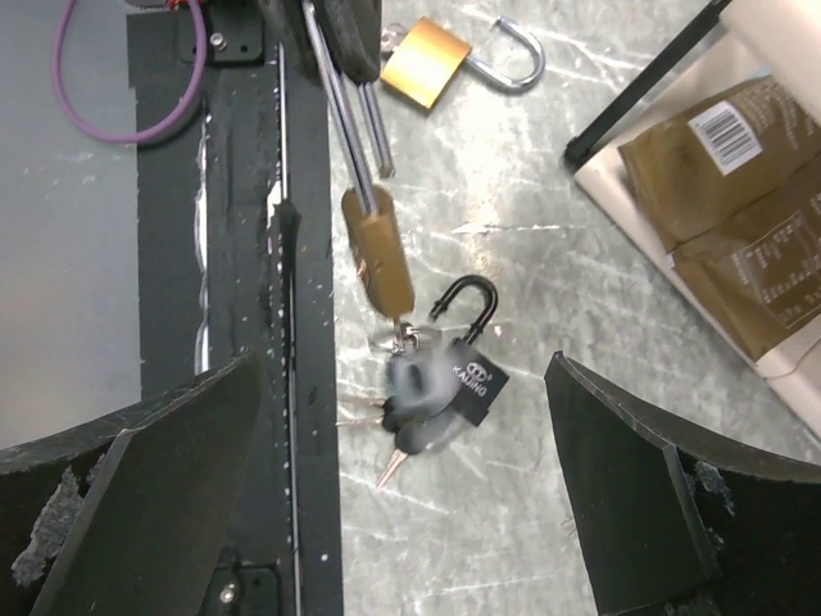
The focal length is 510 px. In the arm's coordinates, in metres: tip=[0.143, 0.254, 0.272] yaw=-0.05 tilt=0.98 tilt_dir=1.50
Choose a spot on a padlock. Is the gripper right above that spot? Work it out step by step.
Padlock: at (373, 250)
Where the gripper would land: (410, 360)
Error right in the picture ≈ -0.005 m
Error up in the picture ≈ 0.027 m
Picture right, in the arm's axes = (cos(yaw), sin(yaw)) = (cos(-0.05), sin(-0.05)) = (0.999, -0.050)
Picture up, in the arm's axes = (-sin(yaw), cos(yaw)) = (0.050, 0.999)
Move = error right × picture right + error up × picture up = -0.005 × (0.999, -0.050) + 0.027 × (0.050, 0.999) = (-0.004, 0.027) m
Target = tip + move = (0.143, 0.254) + (-0.004, 0.027) = (0.139, 0.281) m
Distance to move = √((-0.004)² + 0.027²) = 0.027 m
Lined up (within 0.02 m)? 0.027 ≥ 0.02, so no
